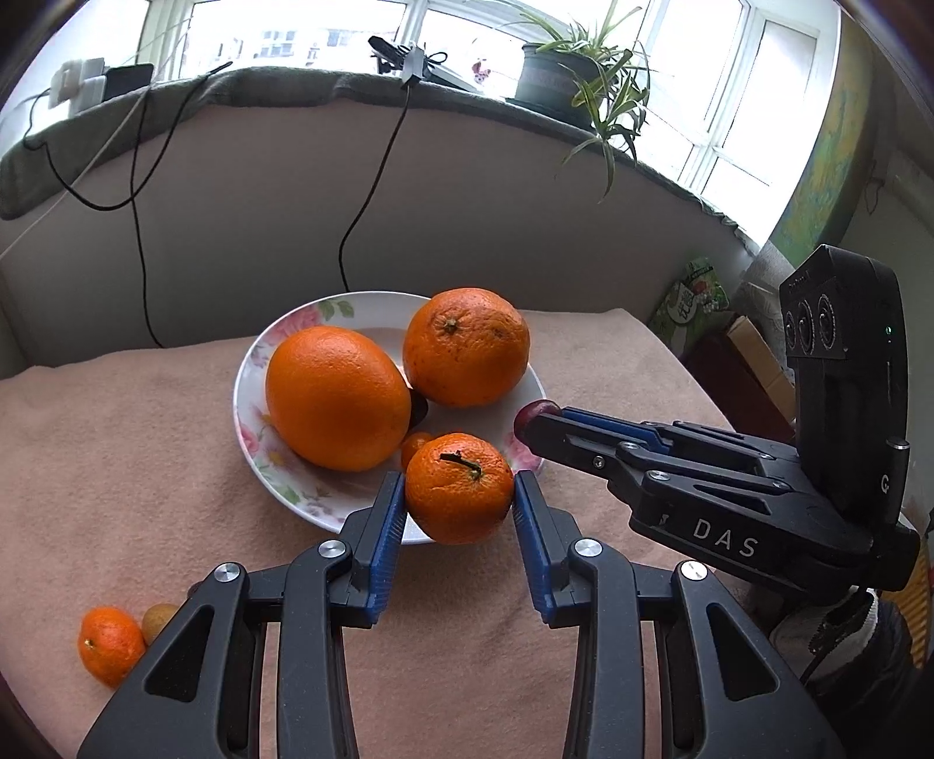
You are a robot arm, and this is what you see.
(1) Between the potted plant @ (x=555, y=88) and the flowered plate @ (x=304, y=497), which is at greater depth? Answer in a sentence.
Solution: Between the potted plant @ (x=555, y=88) and the flowered plate @ (x=304, y=497), the object deeper in the scene is the potted plant.
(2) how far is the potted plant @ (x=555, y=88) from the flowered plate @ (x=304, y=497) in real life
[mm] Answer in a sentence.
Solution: The flowered plate @ (x=304, y=497) and the potted plant @ (x=555, y=88) sit about 532 mm from each other.
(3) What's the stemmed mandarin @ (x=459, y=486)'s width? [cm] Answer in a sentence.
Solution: The true width of the stemmed mandarin @ (x=459, y=486) is 3.4 cm.
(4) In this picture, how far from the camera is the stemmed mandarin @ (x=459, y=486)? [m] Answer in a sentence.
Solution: The distance between the lens and the stemmed mandarin @ (x=459, y=486) is 0.102 m.
